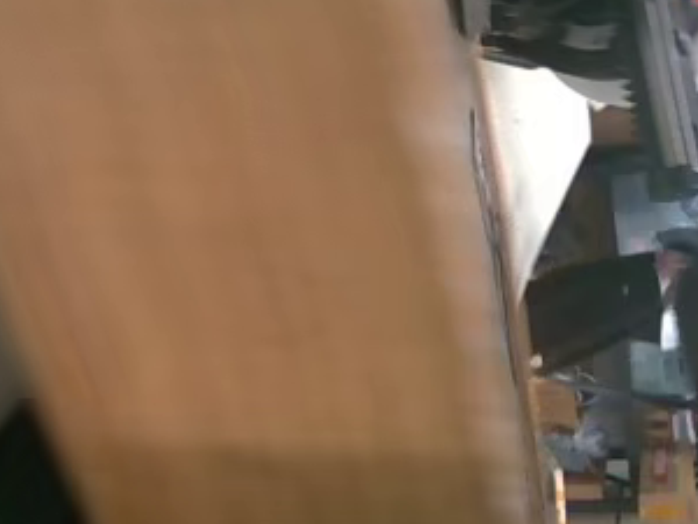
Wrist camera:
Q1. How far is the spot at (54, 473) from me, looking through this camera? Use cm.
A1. ~7 cm

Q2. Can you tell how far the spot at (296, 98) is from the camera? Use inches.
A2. ~2 in

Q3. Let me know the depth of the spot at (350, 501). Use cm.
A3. ~6 cm

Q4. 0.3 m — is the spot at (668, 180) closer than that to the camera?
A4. Yes

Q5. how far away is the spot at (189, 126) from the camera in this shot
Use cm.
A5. ~5 cm

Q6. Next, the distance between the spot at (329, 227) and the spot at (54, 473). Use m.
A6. ~0.03 m

